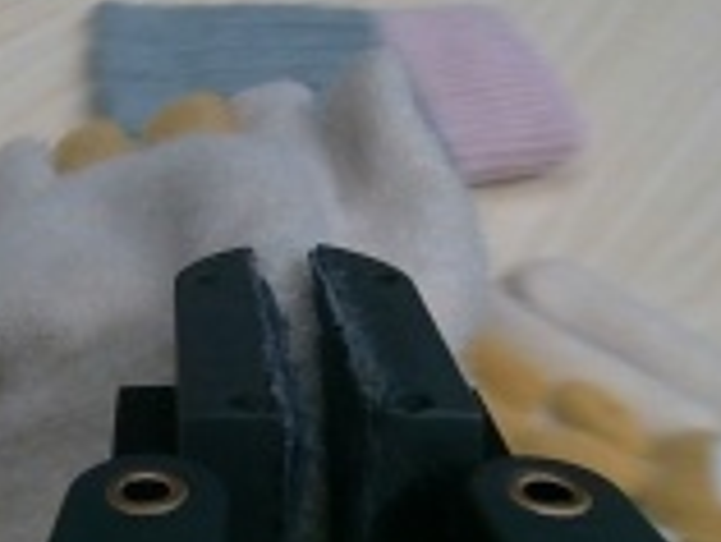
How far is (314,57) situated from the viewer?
353 mm

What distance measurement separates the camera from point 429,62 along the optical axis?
366 mm

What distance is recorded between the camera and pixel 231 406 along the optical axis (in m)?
0.082

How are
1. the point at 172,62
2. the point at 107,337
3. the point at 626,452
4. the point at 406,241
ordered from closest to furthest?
1. the point at 107,337
2. the point at 406,241
3. the point at 626,452
4. the point at 172,62

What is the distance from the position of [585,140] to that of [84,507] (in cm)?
33.6

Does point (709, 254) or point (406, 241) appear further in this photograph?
point (709, 254)

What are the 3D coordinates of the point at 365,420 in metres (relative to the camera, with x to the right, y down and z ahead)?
(0.000, 0.012, 0.082)

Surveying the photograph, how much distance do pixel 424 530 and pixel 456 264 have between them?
0.089m

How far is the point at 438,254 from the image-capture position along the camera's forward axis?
166mm

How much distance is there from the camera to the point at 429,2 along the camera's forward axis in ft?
1.350

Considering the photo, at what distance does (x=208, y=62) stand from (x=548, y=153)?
12.0 cm

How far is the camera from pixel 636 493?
0.272m

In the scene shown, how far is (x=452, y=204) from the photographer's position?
6.79 inches

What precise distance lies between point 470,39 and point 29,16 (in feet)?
0.530

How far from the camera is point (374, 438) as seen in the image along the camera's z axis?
81 mm

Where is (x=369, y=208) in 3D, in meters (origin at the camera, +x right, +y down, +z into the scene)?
(0.001, -0.010, 0.168)

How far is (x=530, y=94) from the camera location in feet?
1.192

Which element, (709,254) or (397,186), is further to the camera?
(709,254)

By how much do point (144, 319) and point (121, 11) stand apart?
0.236m

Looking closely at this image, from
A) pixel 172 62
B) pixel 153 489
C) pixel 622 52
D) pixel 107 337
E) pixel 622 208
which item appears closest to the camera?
pixel 153 489

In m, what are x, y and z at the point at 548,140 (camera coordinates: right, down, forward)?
(0.062, -0.044, 0.353)

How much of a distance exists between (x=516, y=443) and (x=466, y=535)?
203 millimetres

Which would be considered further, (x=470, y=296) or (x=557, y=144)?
(x=557, y=144)
